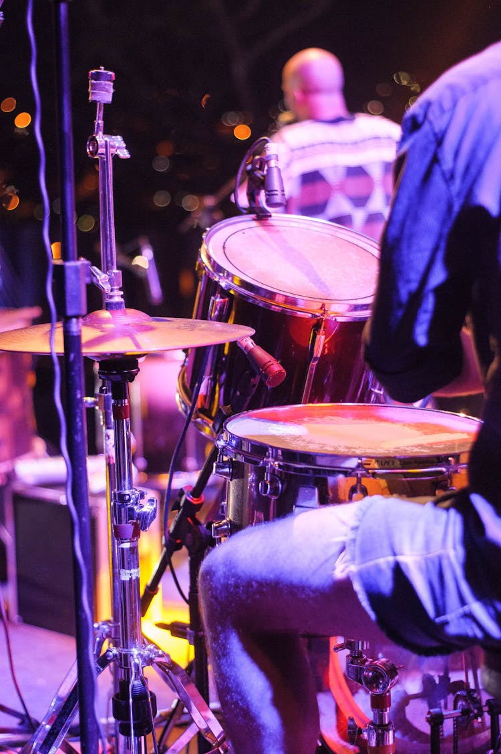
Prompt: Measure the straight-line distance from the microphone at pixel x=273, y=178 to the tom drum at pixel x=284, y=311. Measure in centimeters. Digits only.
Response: 30

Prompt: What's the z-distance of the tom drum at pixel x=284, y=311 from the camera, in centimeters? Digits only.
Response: 199

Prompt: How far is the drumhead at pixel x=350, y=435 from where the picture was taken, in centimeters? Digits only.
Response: 179

